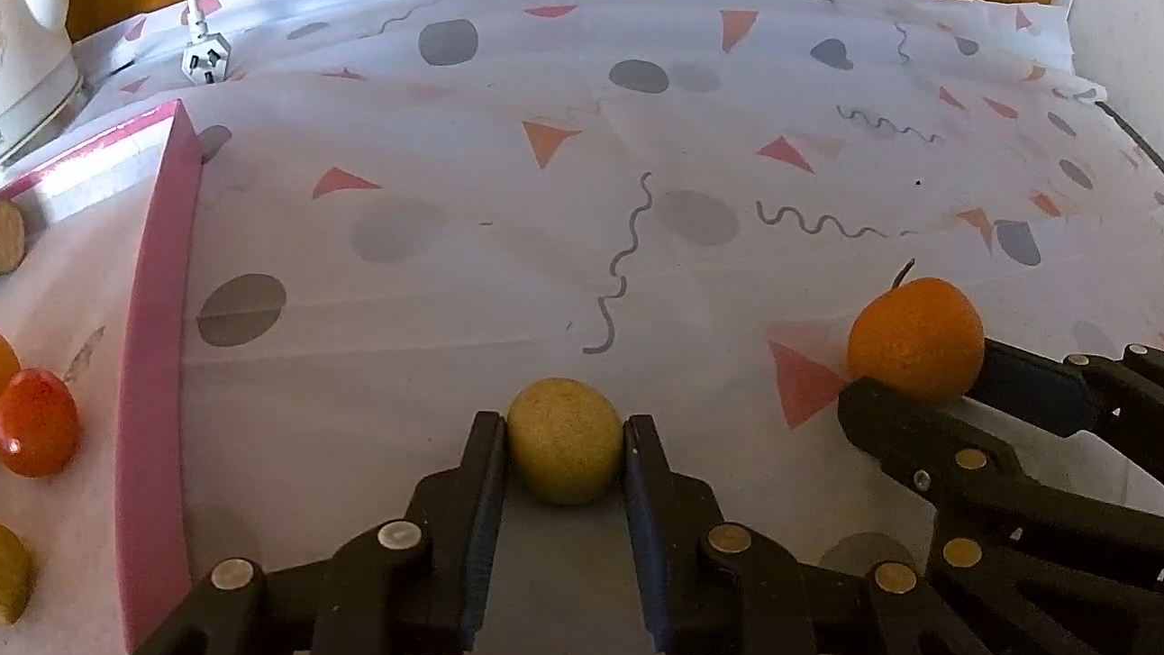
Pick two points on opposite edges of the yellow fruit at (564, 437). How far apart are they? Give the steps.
Actual span ≈ 2.7 cm
Endpoints: (564, 378), (564, 504)
Span in pixels = 504 − 378 = 126 px
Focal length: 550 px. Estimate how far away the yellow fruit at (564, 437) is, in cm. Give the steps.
Distance = focal length × actual span ÷ span in pixels = 550 × 2.7 ÷ 126 = 11.8 cm
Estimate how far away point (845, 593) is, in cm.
6.6
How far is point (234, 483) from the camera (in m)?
0.110
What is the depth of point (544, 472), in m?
0.108
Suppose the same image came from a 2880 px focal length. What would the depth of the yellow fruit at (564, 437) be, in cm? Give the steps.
Distance = focal length × actual span ÷ span in pixels = 2880 × 2.7 ÷ 126 = 61.7 cm
